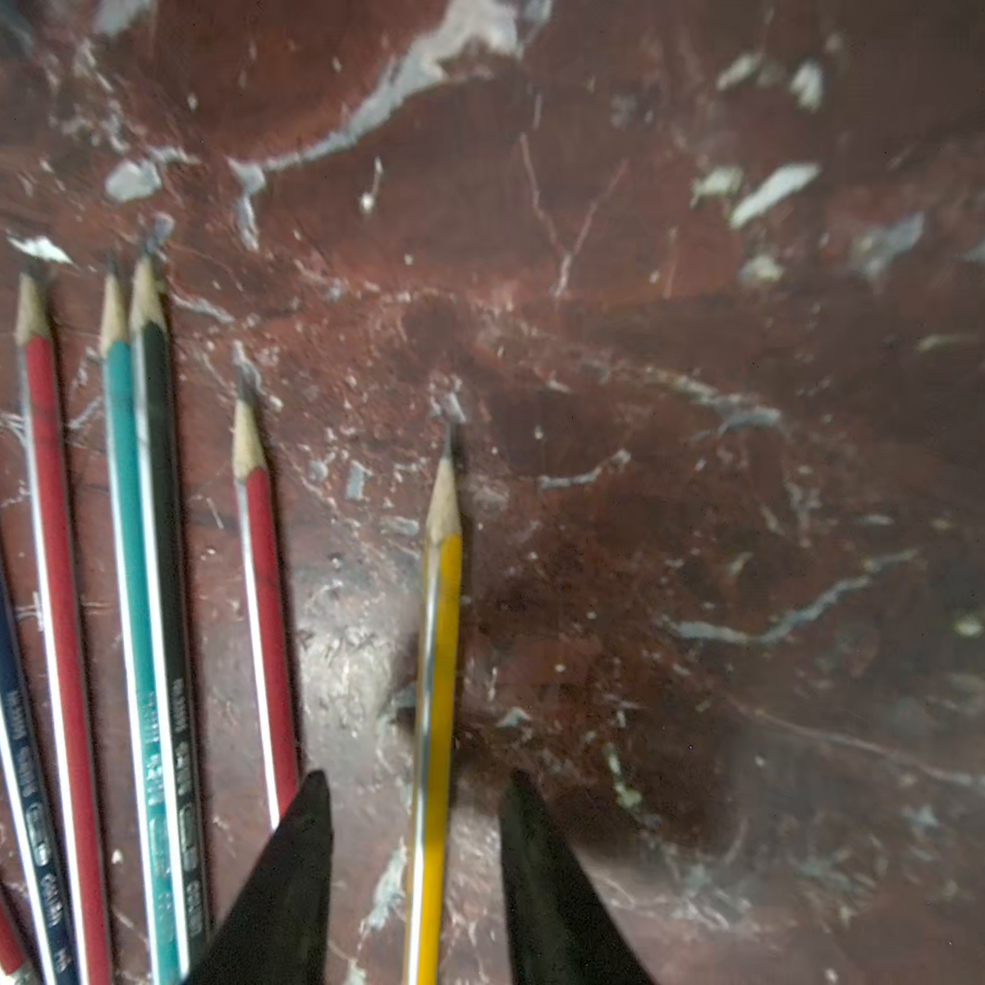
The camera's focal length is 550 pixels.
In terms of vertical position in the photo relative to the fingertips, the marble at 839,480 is further up.
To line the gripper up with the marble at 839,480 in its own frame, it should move 0.07m right and 0.05m up.
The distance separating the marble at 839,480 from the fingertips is 0.08m.
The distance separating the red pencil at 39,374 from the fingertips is 0.11m.
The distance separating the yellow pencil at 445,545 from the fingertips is 0.04m.
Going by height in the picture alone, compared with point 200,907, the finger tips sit higher.
